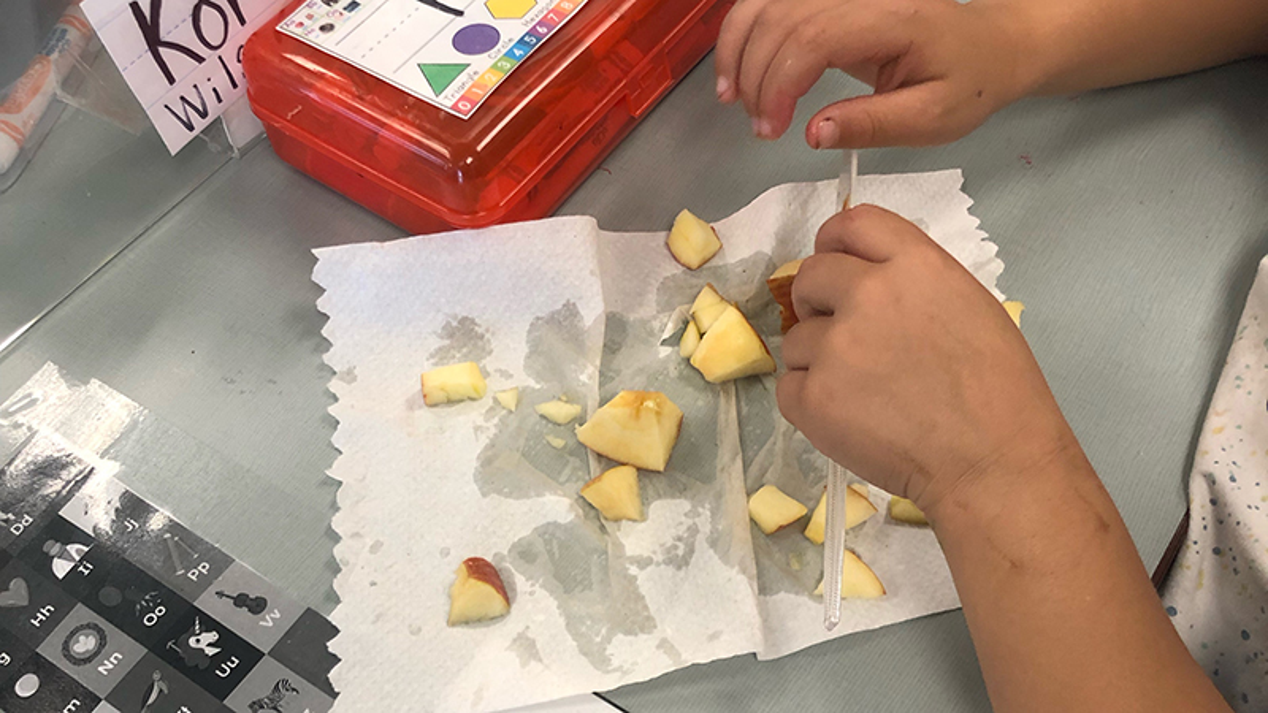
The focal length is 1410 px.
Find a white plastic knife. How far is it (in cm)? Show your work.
Pixel: (837, 469)
Opposite edges: (828, 626), (847, 151)
Size in pixels = sqrt((847 - 828)**2 + (626 - 151)**2) = 475 px
Actual size ~ 15.9 cm
Depth = focal length * actual size / size in pixels = 1410 * 15.9 / 475 = 47.2 cm
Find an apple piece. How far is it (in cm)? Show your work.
Pixel: (634, 430)
Opposite edges: (577, 434), (682, 425)
Size in pixels = sqrt((682 - 577)**2 + (434 - 425)**2) = 105 px
Actual size ~ 3.8 cm
Depth = focal length * actual size / size in pixels = 1410 * 3.8 / 105 = 51.0 cm
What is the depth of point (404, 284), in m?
0.555
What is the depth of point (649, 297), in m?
0.562
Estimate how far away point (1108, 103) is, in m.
0.607
